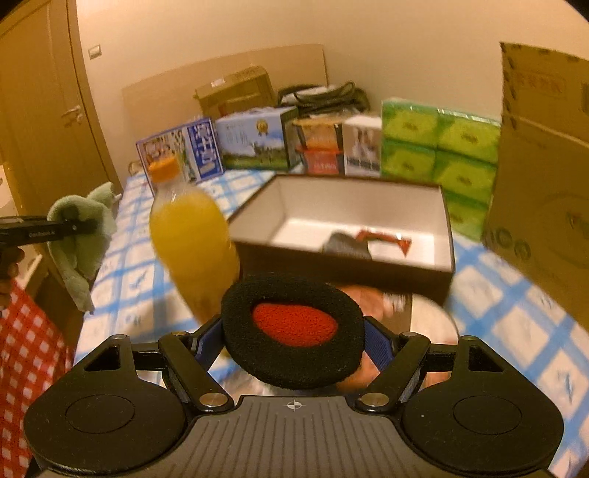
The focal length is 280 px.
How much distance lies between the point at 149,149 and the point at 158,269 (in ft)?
1.636

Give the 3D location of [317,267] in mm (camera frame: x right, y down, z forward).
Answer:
(28, 17, 343)

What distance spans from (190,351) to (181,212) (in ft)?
0.606

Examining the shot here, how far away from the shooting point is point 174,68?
4.091 feet

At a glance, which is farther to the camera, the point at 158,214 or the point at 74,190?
the point at 74,190

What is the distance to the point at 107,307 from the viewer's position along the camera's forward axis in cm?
46.8

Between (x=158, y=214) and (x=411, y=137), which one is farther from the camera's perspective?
(x=411, y=137)

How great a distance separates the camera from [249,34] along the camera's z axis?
131.2 centimetres

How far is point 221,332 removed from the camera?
0.448 feet

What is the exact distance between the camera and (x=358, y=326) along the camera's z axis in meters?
0.143

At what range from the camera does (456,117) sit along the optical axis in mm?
405

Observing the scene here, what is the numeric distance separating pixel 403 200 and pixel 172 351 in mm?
501

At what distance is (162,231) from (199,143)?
741mm

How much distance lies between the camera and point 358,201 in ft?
1.758

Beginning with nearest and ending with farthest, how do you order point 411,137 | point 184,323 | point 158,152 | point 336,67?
point 184,323, point 411,137, point 158,152, point 336,67

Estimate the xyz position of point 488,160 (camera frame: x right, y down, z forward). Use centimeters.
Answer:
(35.8, -17.3, 39.3)

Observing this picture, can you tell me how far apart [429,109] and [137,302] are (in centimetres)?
69.0

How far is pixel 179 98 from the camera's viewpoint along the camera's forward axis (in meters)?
1.350

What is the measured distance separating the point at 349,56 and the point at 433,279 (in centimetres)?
160.1

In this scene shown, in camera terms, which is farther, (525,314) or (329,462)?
(525,314)

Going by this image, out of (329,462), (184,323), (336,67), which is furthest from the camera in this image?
(336,67)

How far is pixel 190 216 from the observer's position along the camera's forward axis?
0.254 meters

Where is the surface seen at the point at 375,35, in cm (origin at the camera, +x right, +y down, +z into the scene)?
(42.2, -114.3, 105.1)
